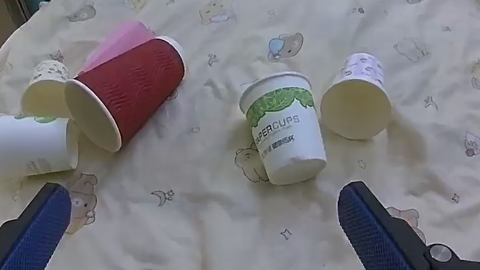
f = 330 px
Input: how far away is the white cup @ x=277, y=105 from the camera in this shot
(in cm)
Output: 27.5 centimeters
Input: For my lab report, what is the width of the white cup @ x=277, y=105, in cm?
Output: 5.8 centimeters
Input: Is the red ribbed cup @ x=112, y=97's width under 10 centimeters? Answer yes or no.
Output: yes
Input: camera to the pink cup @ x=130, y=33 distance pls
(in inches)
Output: 15.5 inches
